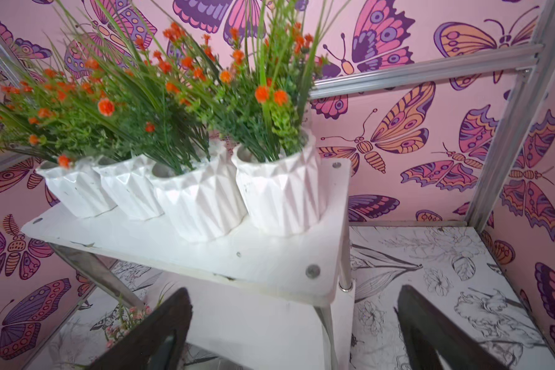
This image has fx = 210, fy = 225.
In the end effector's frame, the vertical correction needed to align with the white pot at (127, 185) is 3.3 centimetres down.
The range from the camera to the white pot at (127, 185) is 25.8 centimetres.
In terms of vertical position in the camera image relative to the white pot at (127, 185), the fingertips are further down.
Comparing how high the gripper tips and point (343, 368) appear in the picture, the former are higher.
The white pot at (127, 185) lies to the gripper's left.
